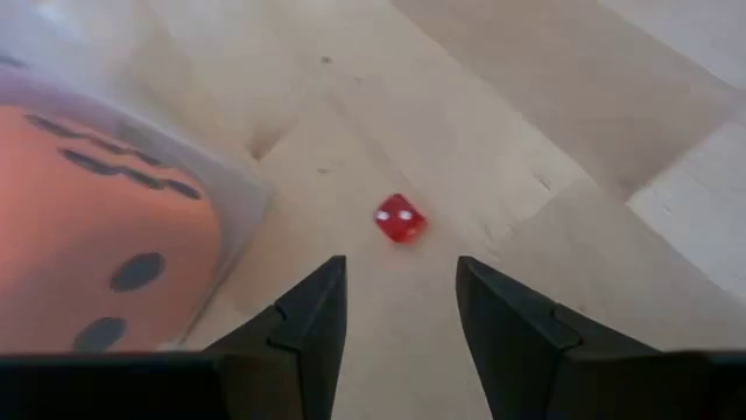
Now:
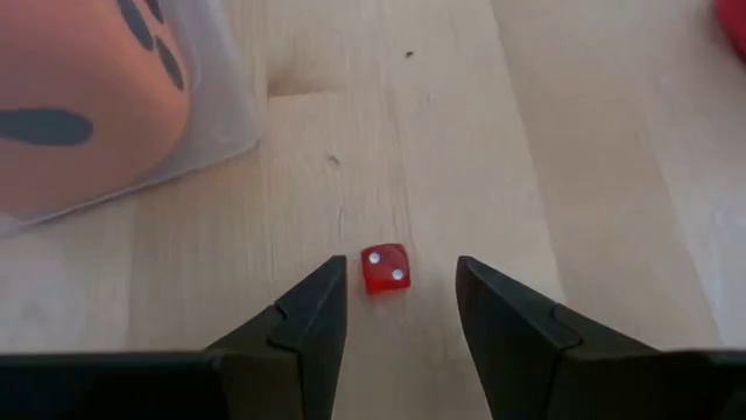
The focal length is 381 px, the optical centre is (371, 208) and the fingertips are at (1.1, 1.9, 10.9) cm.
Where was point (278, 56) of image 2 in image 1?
[246, 134]
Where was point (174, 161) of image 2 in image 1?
[229, 245]
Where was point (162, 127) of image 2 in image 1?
[204, 228]
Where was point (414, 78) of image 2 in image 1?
[341, 73]
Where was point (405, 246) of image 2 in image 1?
[403, 194]
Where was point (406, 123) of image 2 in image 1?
[355, 108]
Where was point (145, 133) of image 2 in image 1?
[194, 238]
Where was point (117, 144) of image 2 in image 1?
[184, 255]
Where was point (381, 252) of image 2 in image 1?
[387, 207]
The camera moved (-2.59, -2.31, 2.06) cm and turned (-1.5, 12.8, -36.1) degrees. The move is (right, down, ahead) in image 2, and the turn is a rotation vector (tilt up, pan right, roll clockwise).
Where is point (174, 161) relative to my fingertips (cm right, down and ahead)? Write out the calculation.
Same point in image 1: (229, 245)
Lens distortion: small
Without the rotation = (229, 245) rotated by (1.5, -12.8, 36.1) degrees = (136, 110)
Parallax in y = 110 - 161 = -51 px
Pixels from centre = 110 - 208 = -98 px
Depth = (focal length * move down - pixels from centre * move ahead) / parallax = (381 * (-2.31) - (-98) * 2.06) / (-51) = (-880.11 - (-201.88)) / (-51) = -678.23 / (-51) = 13.3 cm
Right of the camera = (x - centre x) * depth / focal length = (174 - 371) * 13.3 / 381 = -6.9 cm
Down from the camera = (y - centre y) * depth / focal length = (161 - 208) * 13.3 / 381 = -1.6 cm
From the fingertips = (right, down, depth) - fingertips = (-6.9, -1.6, 13.3) - (1.1, 1.9, 10.9) = (-8.0, -3.5, 2.4) cm
Between the fingers? no
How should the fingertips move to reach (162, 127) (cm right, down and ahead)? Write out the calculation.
Same point in image 1: (204, 228)
Lens distortion: small
Without the rotation = (204, 228) rotated by (1.5, -12.8, 36.1) degrees = (122, 76)
Parallax in y = 76 - 127 = -51 px
Pixels from centre = 76 - 208 = -132 px
Depth = (focal length * move down - pixels from centre * move ahead) / parallax = (381 * (-2.31) - (-132) * 2.06) / (-51) = (-880.11 - (-271.92)) / (-51) = -608.19 / (-51) = 11.9 cm
Right of the camera = (x - centre x) * depth / focal length = (162 - 371) * 11.9 / 381 = -6.5 cm
Down from the camera = (y - centre y) * depth / focal length = (127 - 208) * 11.9 / 381 = -2.5 cm
From the fingertips = (right, down, depth) - fingertips = (-6.5, -2.5, 11.9) - (1.1, 1.9, 10.9) = (-7.6, -4.4, 1.0) cm
Between the fingers? no
